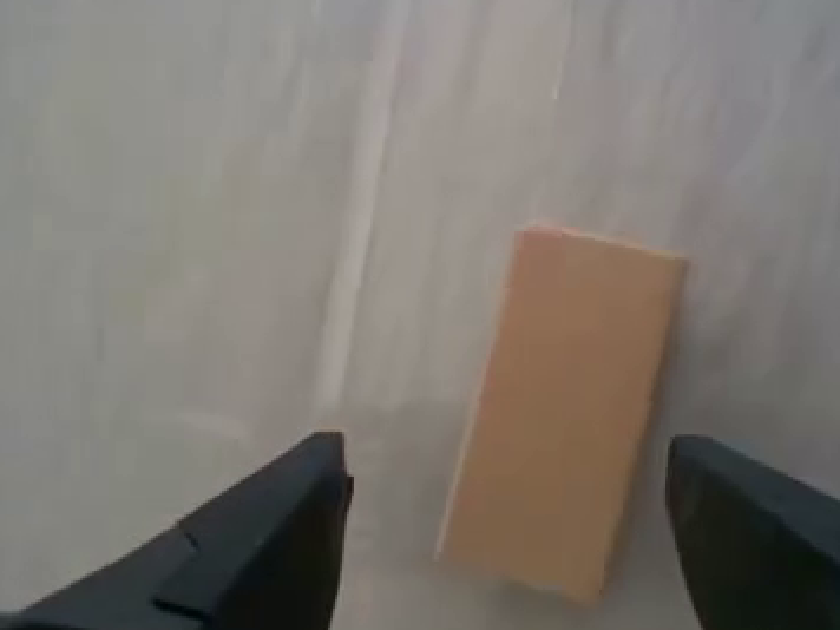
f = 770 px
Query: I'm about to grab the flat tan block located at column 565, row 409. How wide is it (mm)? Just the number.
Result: 28
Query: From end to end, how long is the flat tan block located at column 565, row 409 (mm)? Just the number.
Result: 59
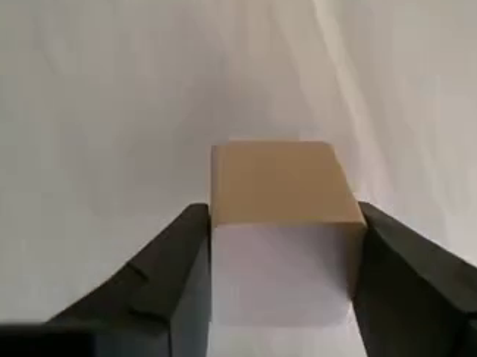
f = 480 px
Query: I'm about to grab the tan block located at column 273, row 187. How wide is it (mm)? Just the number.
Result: 29
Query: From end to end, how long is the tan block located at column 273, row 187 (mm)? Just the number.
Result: 41
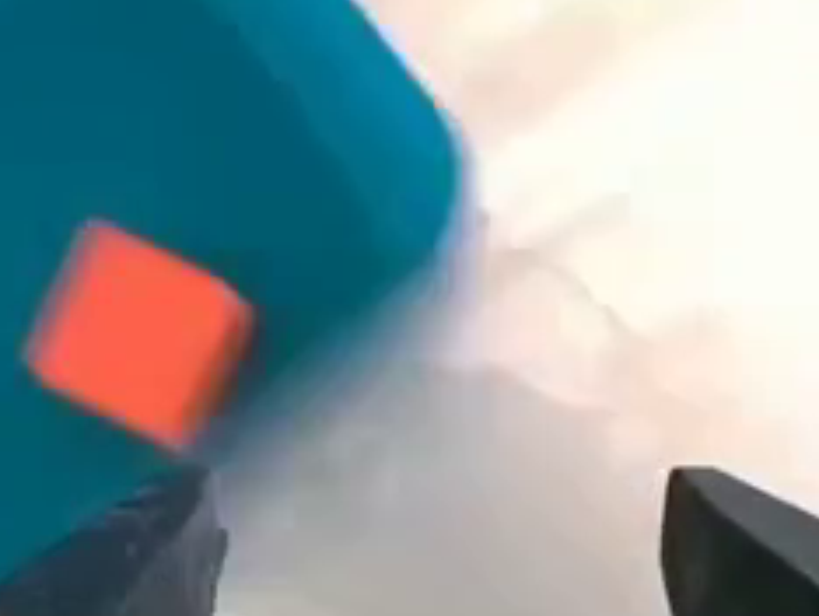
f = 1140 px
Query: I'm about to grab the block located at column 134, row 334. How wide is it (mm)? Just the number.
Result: 38
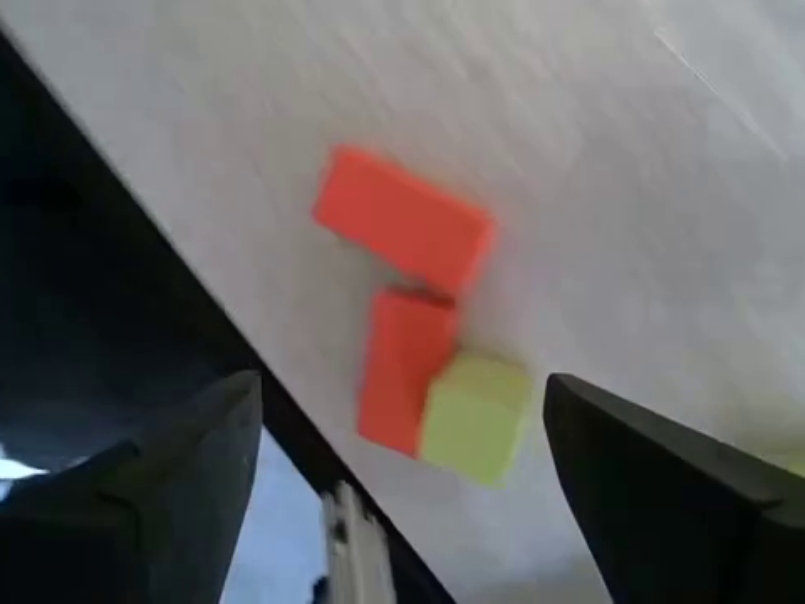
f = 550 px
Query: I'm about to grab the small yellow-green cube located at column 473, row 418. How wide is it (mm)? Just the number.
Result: 32
